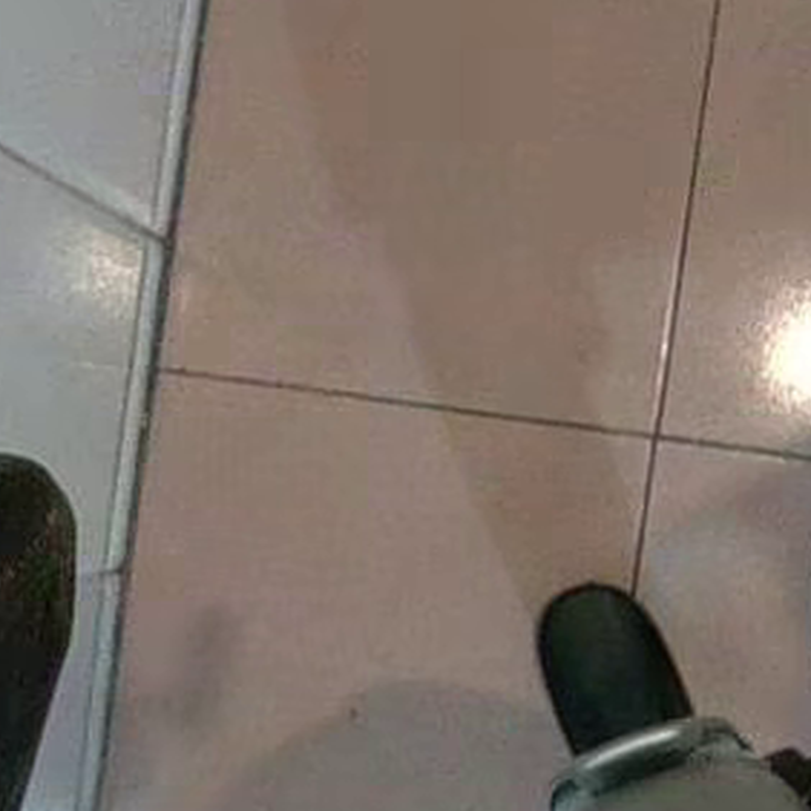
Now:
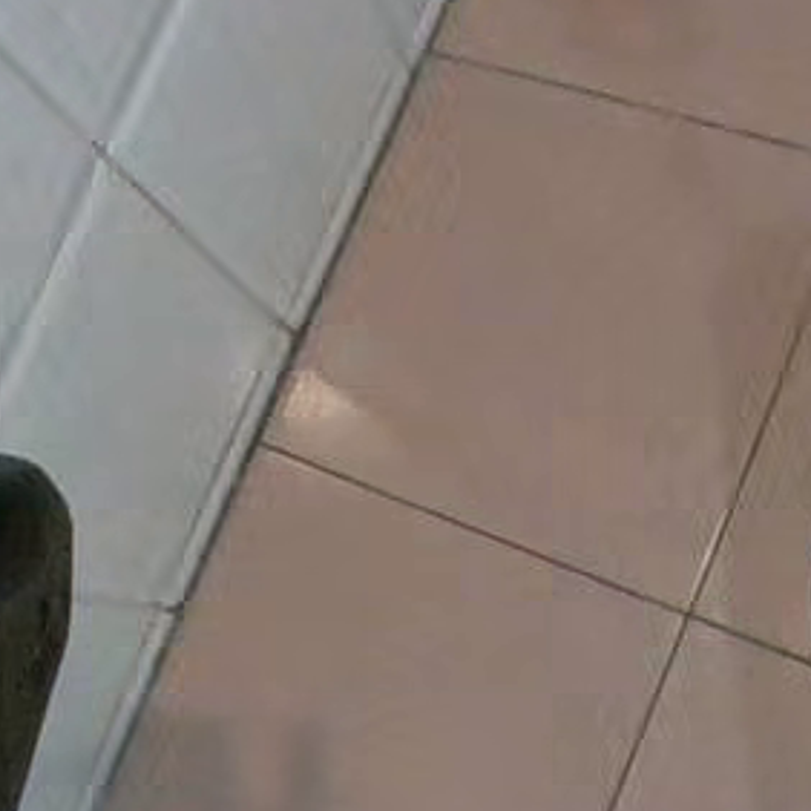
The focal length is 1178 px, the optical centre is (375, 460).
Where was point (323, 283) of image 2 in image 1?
[175, 176]
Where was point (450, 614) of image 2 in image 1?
[408, 498]
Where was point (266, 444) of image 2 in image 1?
[164, 369]
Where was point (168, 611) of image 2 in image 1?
[112, 576]
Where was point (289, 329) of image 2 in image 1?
[157, 238]
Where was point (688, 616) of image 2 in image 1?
[655, 438]
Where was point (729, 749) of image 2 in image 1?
[724, 560]
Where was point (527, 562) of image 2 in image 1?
[475, 424]
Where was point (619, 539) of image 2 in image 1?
[565, 377]
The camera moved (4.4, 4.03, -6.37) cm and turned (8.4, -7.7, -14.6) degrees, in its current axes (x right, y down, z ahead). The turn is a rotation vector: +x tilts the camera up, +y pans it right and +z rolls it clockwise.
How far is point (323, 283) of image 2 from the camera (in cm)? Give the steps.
In image 1: (175, 176)
Lens distortion: small
With the camera's turn undone = (175, 176) rotated by (-8.4, 7.7, 14.6) degrees = (390, 334)
Shift in x = 390 - 323 = 67 px
Pixels from centre = 390 - 375 = 15 px
Depth = (focal length * move right - pixels from centre * move ahead) / shift = (1178 * 4.4 - 15 * (-6.37)) / 67 = (5183.2 - (-95.55)) / 67 = 5278.75 / 67 = 78.8 cm
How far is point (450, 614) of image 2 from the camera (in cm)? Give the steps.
In image 1: (408, 498)
Lens distortion: small
With the camera's turn undone = (408, 498) rotated by (-8.4, 7.7, 14.6) degrees = (535, 701)
Shift in y = 701 - 614 = 87 px
Pixels from centre = 701 - 460 = 241 px
Depth = (focal length * move down - pixels from centre * move ahead) / shift = (1178 * 4.03 - 241 * (-6.37)) / 87 = (4747.34 - (-1535.17)) / 87 = 6282.51 / 87 = 72.2 cm
